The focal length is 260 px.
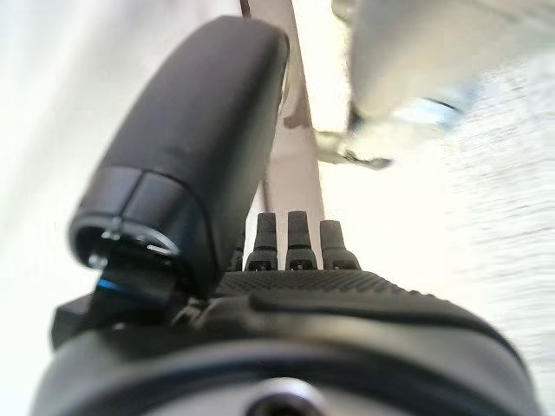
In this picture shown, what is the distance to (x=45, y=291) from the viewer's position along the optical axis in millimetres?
258

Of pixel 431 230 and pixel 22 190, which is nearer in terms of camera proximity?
pixel 22 190

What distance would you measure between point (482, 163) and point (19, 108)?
2.367ft

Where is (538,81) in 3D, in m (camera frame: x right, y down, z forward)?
(0.517, -0.228, 0.470)

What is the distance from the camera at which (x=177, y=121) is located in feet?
0.191

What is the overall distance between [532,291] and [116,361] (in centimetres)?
73.9

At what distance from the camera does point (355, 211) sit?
58.2cm

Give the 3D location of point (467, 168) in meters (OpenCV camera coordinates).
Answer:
(0.416, -0.073, 0.516)

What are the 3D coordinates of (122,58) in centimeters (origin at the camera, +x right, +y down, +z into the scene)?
(-14.1, -15.5, 27.8)

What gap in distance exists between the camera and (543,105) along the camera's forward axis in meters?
0.472

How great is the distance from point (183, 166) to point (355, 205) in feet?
1.888

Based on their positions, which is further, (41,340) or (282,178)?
(282,178)

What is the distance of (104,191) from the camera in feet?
0.178

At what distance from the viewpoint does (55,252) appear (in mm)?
258

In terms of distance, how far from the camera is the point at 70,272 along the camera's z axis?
0.843 feet

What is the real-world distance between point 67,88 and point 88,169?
85 mm

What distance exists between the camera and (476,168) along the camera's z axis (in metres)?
0.512

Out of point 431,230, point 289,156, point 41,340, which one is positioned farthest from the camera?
point 431,230

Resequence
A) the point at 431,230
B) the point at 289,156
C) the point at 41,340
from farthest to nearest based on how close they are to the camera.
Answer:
the point at 431,230 → the point at 289,156 → the point at 41,340

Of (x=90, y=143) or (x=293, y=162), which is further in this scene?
(x=293, y=162)

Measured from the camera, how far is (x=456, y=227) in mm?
531

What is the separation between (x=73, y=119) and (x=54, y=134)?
0.024 metres

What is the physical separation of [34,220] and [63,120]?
103mm
